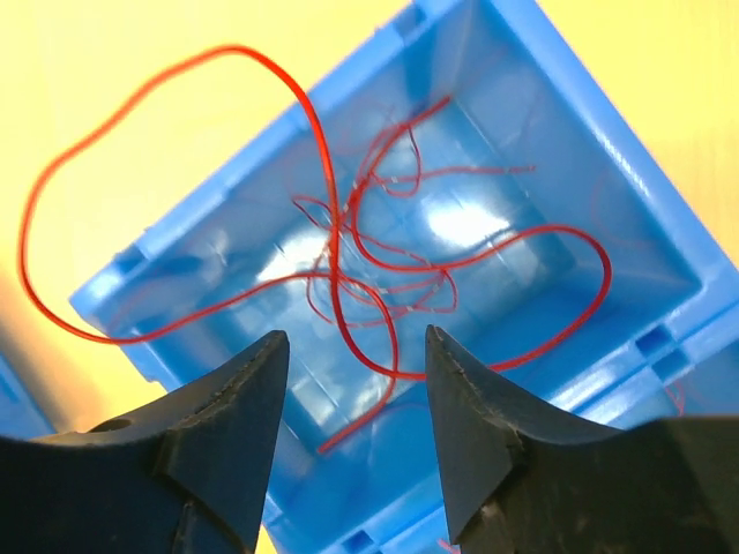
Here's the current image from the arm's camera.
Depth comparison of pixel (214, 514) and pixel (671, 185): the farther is pixel (671, 185).
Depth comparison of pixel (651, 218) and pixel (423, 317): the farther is pixel (423, 317).
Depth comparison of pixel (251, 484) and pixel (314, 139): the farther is pixel (314, 139).
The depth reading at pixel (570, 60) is 15 cm.
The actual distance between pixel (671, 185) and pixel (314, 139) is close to 13 cm.
